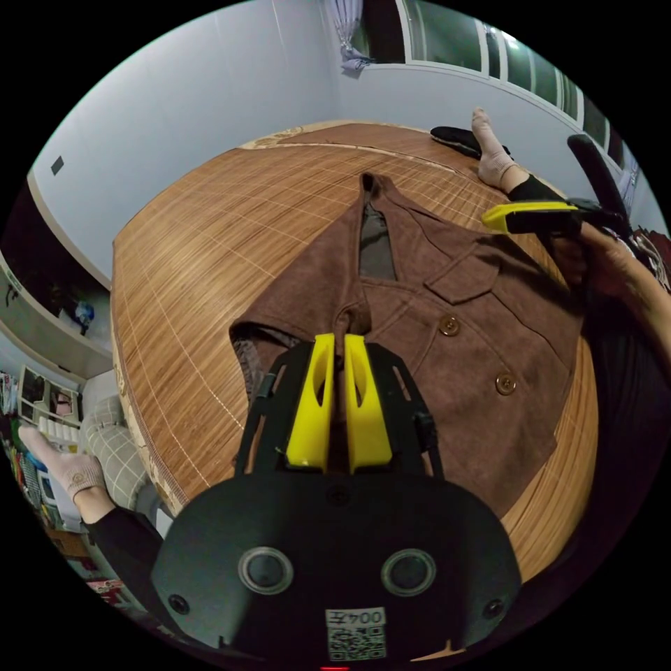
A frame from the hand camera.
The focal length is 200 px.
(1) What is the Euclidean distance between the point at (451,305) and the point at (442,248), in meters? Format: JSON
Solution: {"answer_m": 0.097}
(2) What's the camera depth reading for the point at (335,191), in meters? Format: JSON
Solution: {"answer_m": 0.329}
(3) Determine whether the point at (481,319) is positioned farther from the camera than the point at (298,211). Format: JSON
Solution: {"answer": false}
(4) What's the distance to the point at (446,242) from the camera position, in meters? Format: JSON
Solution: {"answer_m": 0.238}
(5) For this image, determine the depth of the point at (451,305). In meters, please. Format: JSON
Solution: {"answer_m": 0.202}
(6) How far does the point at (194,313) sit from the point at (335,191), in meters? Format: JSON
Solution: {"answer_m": 0.339}
